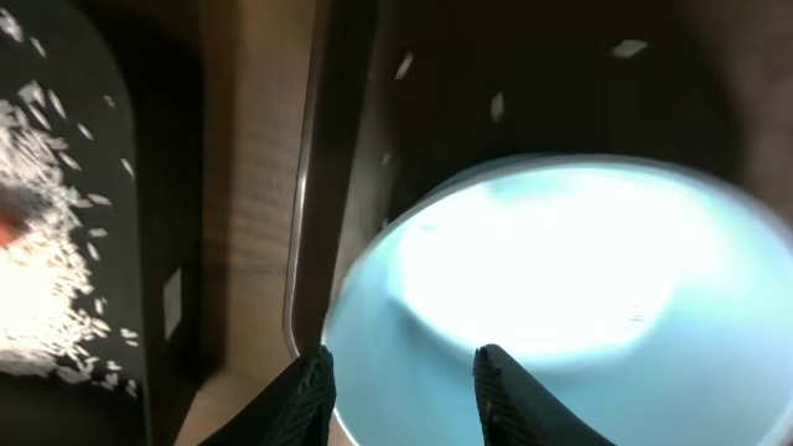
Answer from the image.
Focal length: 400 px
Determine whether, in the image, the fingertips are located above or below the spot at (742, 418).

Above.

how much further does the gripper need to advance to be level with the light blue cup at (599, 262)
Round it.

2 inches.

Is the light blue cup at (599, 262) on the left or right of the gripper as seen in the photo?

Right!

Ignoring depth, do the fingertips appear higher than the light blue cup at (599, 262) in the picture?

No.

